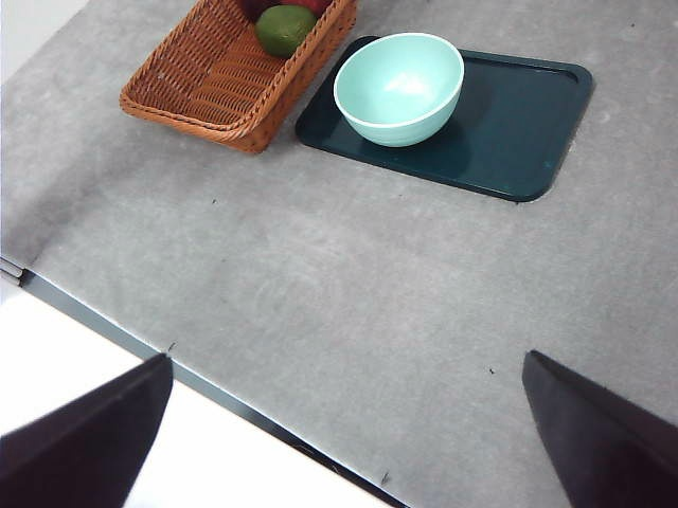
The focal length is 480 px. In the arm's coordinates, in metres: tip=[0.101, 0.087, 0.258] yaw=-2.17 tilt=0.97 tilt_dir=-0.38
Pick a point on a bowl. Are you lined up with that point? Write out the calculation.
Bowl: at (398, 85)
Spot straight below the gripper: (456, 485)
Error right in the image ≈ -0.013 m
Error up in the image ≈ 0.367 m
Image right, in the arm's axes = (cos(yaw), sin(yaw)) = (cos(-2.17), sin(-2.17)) = (-0.564, -0.826)
Image up, in the arm's axes = (-sin(yaw), cos(yaw)) = (0.826, -0.564)
Move = error right × image right + error up × image up = -0.013 × (-0.564, -0.826) + 0.367 × (0.826, -0.564) = (0.310, -0.196) m
Target = tip + move = (0.101, 0.087) + (0.310, -0.196) = (0.411, -0.109) m
Distance to move = √(0.310² + (-0.196)²) = 0.367 m
Lined up (within 0.02 m)? 0.367 ≥ 0.02, so no
